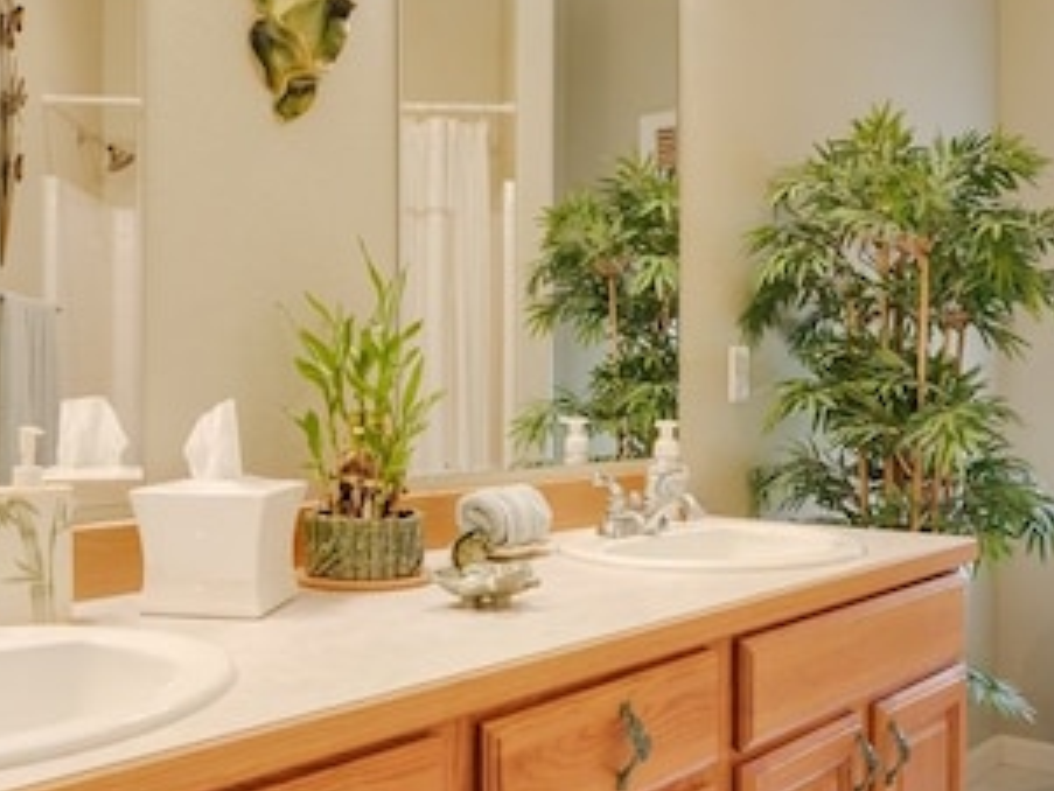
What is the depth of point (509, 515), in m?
1.706
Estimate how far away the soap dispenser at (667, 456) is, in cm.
211.3
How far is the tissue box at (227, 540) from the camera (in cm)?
130.4
